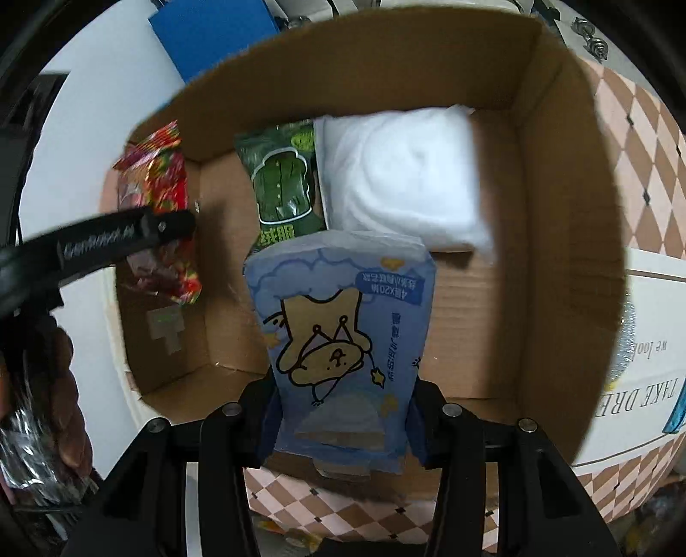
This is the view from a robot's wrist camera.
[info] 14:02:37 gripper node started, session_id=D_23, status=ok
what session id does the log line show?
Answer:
D_23
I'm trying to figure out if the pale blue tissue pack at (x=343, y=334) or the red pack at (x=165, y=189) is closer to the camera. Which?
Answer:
the pale blue tissue pack
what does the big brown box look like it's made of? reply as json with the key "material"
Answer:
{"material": "cardboard"}
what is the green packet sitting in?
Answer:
a brown open-topped box
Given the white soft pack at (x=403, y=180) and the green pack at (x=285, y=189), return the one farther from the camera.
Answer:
the green pack
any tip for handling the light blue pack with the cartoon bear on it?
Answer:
grip it gently by its sides so the soft pack doesn't get crushed.
